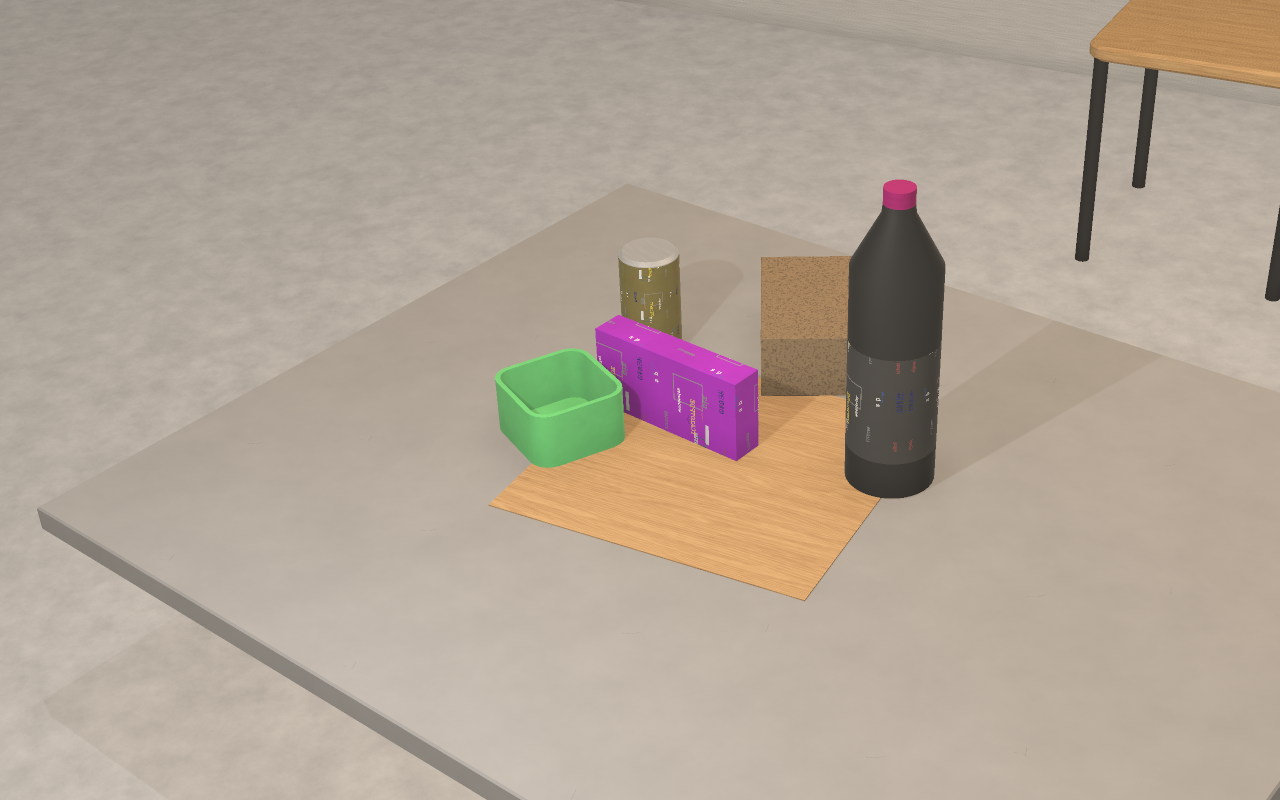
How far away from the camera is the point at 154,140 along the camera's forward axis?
4351 mm

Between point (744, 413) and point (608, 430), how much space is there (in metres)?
0.142

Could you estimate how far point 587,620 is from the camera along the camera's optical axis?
159.0cm

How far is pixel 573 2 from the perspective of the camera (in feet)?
16.591

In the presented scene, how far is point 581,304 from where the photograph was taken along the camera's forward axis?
2.082m

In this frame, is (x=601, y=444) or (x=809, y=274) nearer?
(x=601, y=444)

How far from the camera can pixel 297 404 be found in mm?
1921

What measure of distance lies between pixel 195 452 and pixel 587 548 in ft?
1.488

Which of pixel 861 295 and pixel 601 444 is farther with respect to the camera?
pixel 601 444

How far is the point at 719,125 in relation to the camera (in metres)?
4.280

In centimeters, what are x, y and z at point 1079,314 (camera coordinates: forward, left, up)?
(343.9, -84.8, 16.5)

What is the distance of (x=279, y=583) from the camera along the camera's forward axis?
1655 millimetres

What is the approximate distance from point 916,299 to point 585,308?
22.05 inches

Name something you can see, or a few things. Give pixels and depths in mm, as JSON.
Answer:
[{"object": "can", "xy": [651, 284], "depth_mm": 1909}, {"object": "box", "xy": [804, 325], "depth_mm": 1873}]

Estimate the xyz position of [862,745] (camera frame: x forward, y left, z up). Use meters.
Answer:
(1.440, -0.180, -0.279)

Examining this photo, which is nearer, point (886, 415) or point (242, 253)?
point (886, 415)

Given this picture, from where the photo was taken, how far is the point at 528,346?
2.005 m

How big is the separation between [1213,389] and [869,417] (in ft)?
1.399
